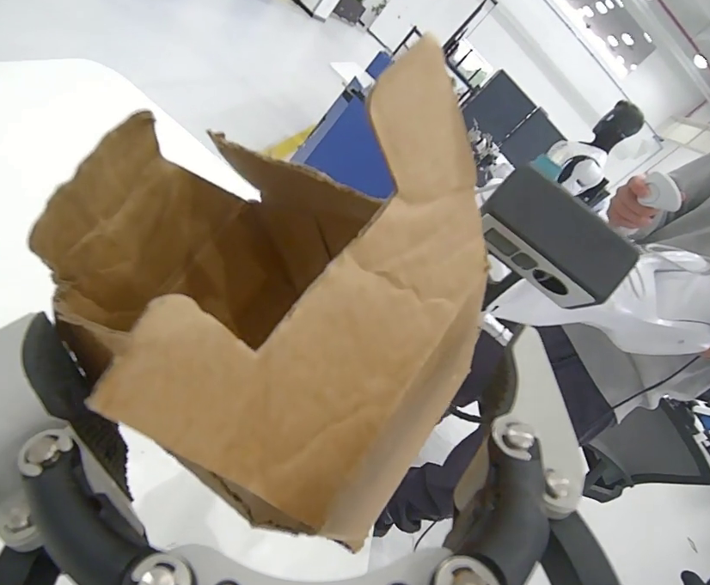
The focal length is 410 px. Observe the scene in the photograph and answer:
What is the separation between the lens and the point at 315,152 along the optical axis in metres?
1.110

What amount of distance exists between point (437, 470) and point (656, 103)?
786.3cm

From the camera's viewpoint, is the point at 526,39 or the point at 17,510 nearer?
the point at 17,510

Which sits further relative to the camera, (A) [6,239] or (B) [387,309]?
(A) [6,239]

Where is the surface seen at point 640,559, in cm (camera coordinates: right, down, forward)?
(180.3, 167.1, 256.0)

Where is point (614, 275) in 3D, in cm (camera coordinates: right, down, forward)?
(11.1, -0.7, 18.7)

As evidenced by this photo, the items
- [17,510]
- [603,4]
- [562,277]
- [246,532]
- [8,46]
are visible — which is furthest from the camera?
[603,4]

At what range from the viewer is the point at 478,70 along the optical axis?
6.362 meters

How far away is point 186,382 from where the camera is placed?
0.069 m

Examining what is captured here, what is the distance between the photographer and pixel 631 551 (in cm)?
253.1

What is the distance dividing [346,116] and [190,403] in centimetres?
109.8

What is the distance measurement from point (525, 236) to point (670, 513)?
15.679 ft

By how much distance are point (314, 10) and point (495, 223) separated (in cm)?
742.5

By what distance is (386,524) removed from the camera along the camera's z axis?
114.3 centimetres

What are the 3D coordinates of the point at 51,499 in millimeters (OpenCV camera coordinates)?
(-50, 34, 60)

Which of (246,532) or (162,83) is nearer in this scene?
(246,532)

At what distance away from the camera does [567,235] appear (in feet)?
0.614

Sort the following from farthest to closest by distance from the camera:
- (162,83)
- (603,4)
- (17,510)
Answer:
(603,4) → (162,83) → (17,510)

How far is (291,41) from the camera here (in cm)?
481.0

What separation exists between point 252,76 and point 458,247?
3.516 metres

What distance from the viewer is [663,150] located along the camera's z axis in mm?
6833

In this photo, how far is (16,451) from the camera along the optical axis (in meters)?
0.065

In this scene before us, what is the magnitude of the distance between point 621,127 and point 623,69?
5.709 metres
